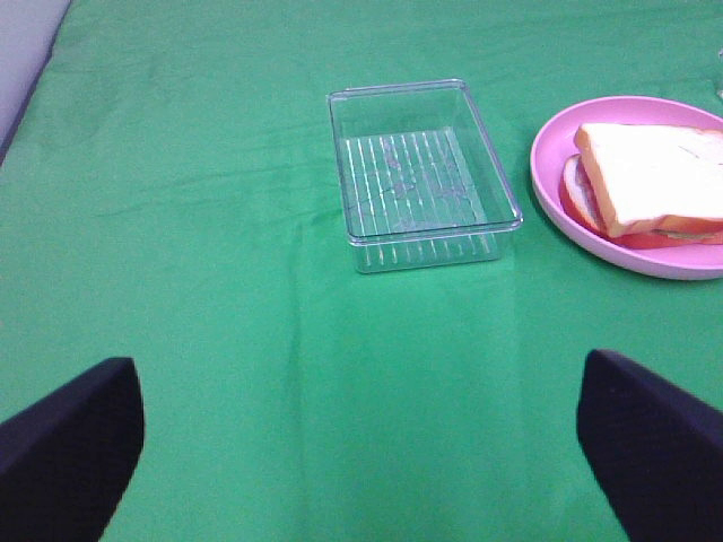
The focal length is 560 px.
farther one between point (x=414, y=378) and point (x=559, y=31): Point (x=559, y=31)
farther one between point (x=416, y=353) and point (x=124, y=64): Point (x=124, y=64)
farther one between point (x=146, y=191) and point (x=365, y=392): Point (x=146, y=191)
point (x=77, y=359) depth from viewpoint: 0.403 m
